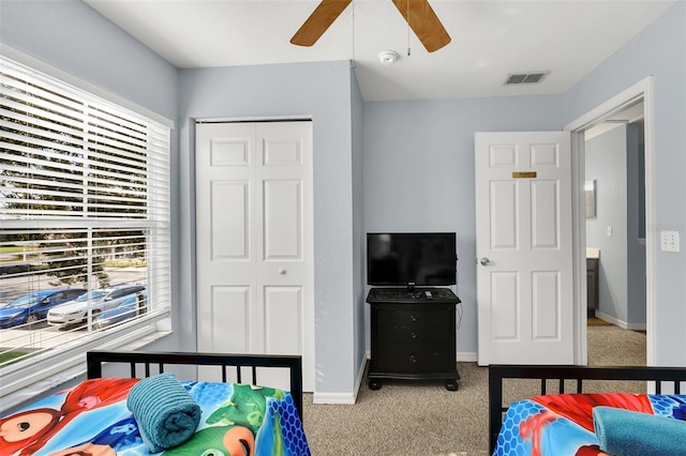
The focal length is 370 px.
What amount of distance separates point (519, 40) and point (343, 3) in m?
1.46

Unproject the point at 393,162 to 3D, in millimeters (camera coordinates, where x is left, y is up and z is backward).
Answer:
(-495, 642, -3596)

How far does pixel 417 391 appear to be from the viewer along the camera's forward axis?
289cm

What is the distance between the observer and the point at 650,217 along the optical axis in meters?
2.23

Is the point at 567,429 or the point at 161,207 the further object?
the point at 161,207

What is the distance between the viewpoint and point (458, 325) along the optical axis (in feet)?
11.6

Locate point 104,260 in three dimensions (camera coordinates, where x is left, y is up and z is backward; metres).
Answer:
(1.43, -0.20, -2.22)

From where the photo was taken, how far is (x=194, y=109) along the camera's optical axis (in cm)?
286

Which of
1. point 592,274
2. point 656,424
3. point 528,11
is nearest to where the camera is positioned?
point 656,424

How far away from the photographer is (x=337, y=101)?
2717 millimetres

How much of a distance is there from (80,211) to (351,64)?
199 cm

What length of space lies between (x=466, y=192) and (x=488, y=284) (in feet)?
2.90

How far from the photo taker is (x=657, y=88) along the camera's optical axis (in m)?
2.19

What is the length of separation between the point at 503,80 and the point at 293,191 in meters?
1.98

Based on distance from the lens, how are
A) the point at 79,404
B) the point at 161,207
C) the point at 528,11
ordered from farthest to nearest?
the point at 161,207
the point at 528,11
the point at 79,404

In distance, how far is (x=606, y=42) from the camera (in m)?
2.46

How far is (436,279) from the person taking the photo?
10.6 ft

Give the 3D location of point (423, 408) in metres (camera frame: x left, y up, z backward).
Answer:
(-0.57, -1.28, -2.62)

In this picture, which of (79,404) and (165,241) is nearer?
(79,404)

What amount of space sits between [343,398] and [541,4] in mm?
2794

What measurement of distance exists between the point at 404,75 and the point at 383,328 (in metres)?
2.05

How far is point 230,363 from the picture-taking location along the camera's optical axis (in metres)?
1.60
